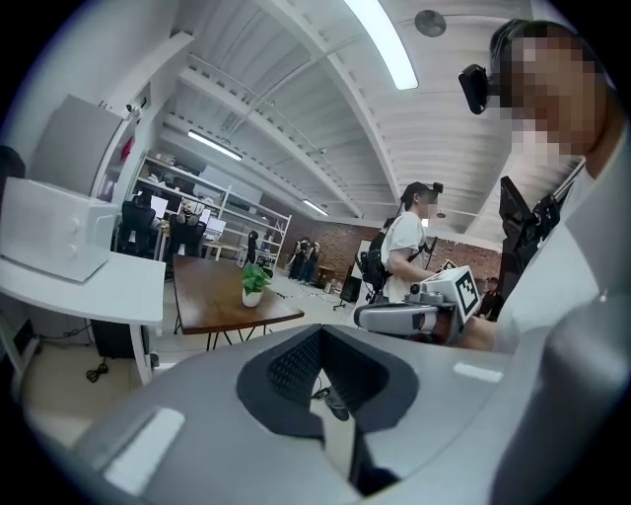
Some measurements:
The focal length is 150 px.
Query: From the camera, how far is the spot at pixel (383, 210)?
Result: 4.16 metres
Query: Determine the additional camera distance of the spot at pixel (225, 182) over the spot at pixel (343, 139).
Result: 1.85 metres
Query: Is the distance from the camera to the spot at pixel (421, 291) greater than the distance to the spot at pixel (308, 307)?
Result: no
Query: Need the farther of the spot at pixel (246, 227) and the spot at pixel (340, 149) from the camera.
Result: the spot at pixel (246, 227)
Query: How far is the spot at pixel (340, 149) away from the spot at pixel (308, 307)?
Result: 3.02 metres
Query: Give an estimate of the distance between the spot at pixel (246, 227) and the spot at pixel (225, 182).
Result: 1.57 metres
